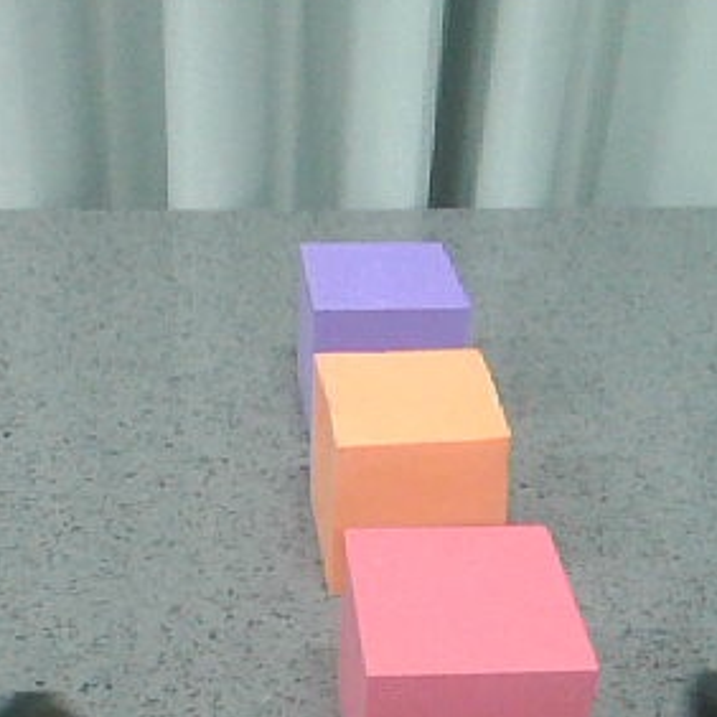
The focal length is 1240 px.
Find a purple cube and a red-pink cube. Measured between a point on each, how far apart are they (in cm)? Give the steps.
Purple cube: pixel (372, 296), depth: about 47.9 cm
Red-pink cube: pixel (469, 677), depth: about 31.0 cm
Offset in the image plane: about 12.2 cm
Depth offset = 47.9 - 31.0 = 16.9 cm
Distance = sqrt(offset in the image plane^2 + depth offset^2) = sqrt(12.2^2 + 16.9^2) = 20.8 cm
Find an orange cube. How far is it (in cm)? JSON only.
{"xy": [413, 436], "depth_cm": 39.5}
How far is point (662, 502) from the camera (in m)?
0.481
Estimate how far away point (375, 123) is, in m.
0.691
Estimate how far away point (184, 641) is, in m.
0.400
